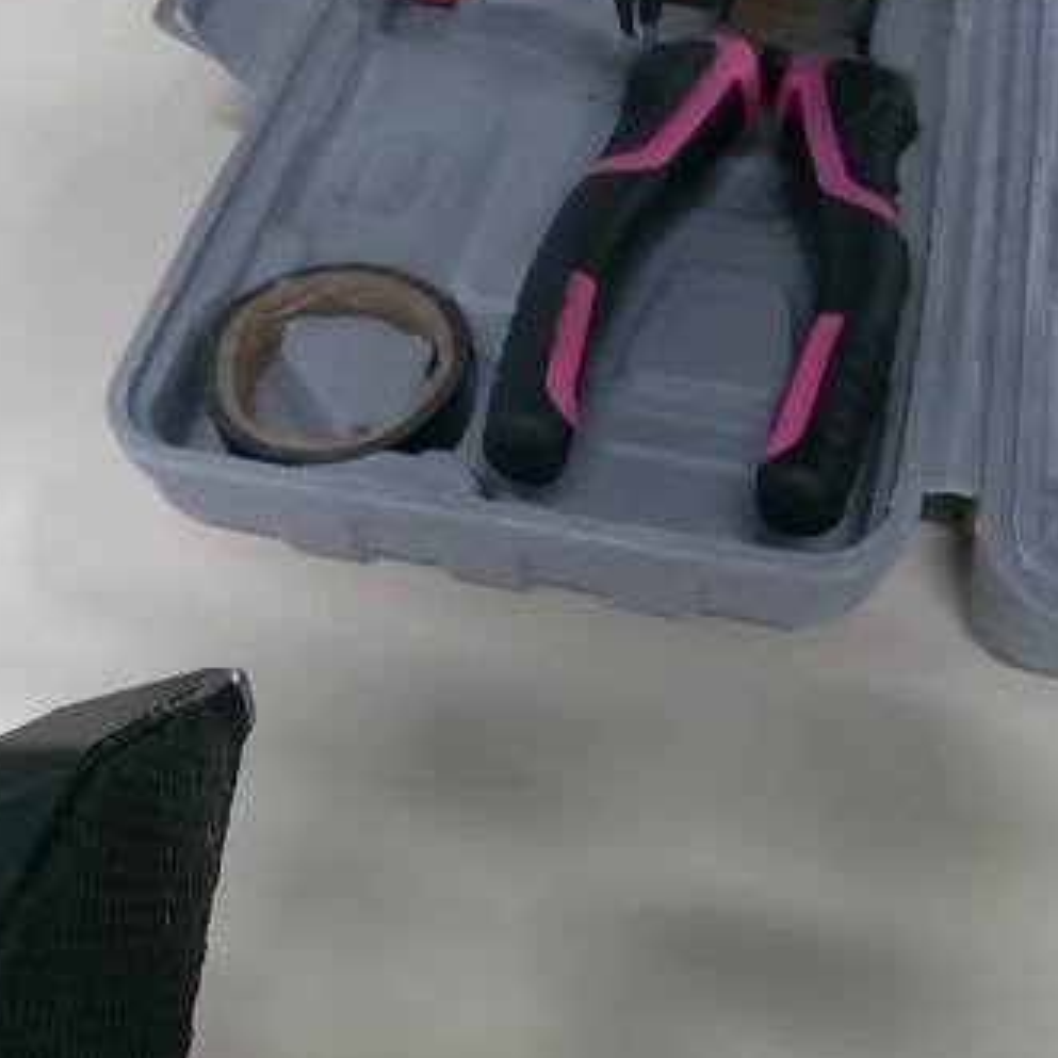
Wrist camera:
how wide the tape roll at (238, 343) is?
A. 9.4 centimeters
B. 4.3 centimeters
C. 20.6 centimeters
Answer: B
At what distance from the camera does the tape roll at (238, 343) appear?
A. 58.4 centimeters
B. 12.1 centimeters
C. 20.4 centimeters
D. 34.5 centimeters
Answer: C
